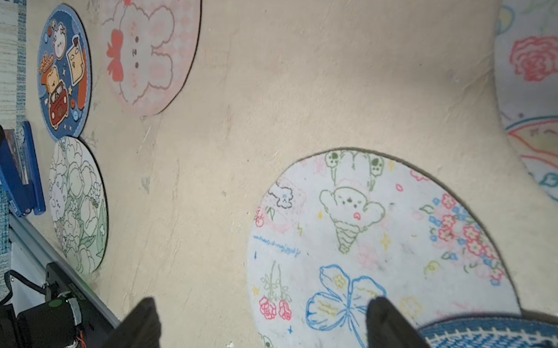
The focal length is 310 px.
How far into the scene is pixel (64, 56), counting from the camera?
Options: 0.413 metres | 0.287 metres | 0.594 metres | 0.855 metres
0.413 metres

Please verify whether the lens is less than 0.47 metres from the butterfly coaster located at (354, 251).
Options: Yes | No
Yes

What depth does the camera see pixel (228, 211) at?
Options: 0.269 metres | 0.447 metres
0.269 metres

